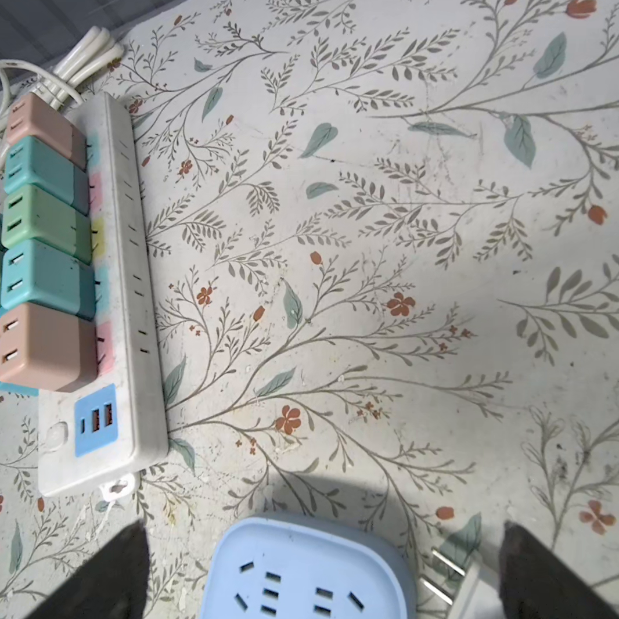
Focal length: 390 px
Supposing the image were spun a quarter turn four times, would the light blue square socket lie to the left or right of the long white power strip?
Right
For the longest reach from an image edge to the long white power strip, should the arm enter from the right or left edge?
Right
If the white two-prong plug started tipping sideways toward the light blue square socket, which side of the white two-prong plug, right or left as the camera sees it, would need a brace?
Left
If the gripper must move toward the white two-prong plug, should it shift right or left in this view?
Right
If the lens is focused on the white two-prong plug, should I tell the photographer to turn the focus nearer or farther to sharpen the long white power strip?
Farther
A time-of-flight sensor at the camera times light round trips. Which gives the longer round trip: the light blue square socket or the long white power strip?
The long white power strip
